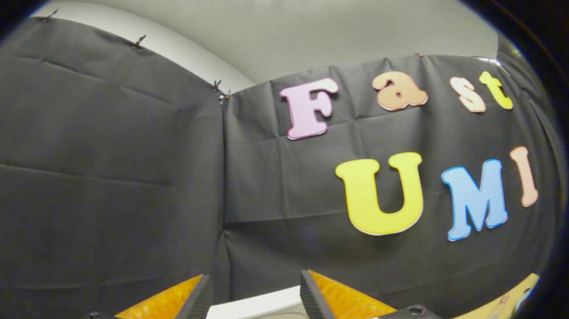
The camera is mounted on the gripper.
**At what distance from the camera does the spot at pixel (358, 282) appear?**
616 mm

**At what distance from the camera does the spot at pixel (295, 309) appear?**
237 mm

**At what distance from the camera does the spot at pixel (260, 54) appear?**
2606 mm

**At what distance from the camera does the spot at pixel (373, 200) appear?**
719 mm

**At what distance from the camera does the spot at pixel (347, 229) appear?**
722 mm

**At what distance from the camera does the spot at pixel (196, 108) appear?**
1067 mm

